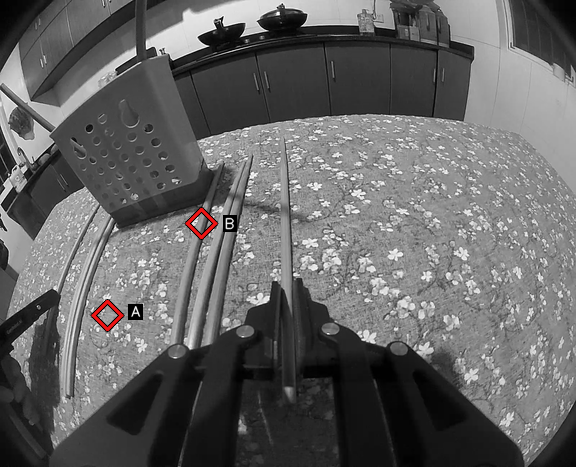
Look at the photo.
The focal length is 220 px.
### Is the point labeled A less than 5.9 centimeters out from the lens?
no

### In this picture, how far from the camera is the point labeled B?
17.5 centimeters

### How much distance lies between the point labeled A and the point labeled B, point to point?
11.9 centimeters

